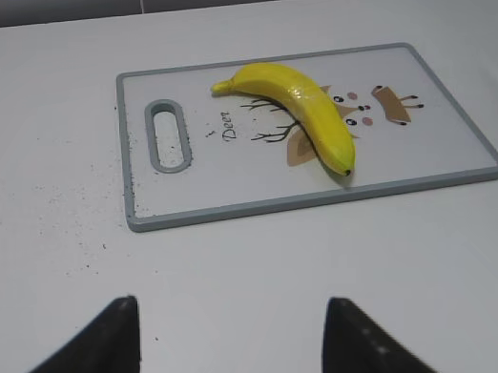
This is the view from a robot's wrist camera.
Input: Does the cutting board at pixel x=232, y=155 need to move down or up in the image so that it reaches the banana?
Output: Up
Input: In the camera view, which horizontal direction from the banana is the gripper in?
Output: Left
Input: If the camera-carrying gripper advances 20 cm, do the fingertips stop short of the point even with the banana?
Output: Yes
